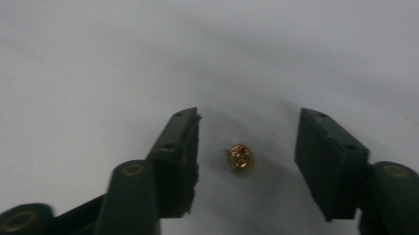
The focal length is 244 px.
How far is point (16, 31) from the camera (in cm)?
13.6
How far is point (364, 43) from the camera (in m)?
0.134
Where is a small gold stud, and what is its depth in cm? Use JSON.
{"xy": [239, 156], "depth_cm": 11.7}
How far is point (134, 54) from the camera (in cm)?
13.3
